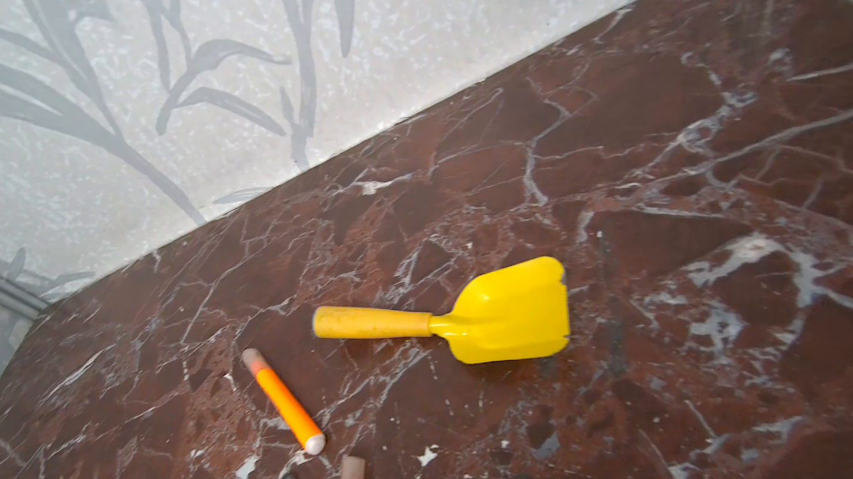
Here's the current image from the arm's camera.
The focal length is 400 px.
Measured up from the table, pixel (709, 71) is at 0.0 in.
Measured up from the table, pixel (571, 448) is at 0.0 in.
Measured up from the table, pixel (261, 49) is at 5.5 in.
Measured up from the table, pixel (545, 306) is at 0.8 in.
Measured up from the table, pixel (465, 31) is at 1.6 in.
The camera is 10.2 in above the table.
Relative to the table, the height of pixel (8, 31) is 11.3 in.
